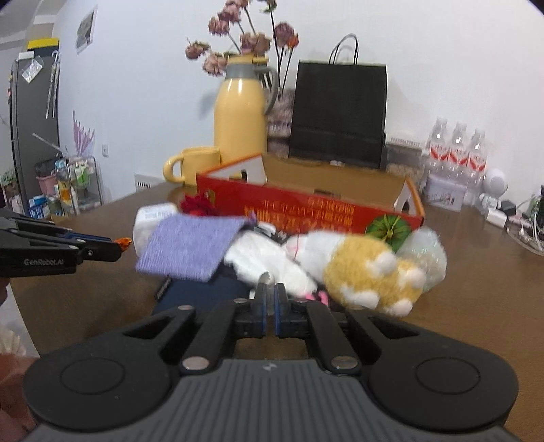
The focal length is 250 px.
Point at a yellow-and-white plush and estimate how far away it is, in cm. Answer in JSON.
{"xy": [359, 270], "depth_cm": 18.1}
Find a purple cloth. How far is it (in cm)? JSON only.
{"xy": [186, 246], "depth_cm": 23.8}
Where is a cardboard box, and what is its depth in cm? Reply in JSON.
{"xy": [295, 195], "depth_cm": 31.9}
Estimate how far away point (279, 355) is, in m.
0.181
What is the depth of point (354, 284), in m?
0.183
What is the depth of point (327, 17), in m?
0.574
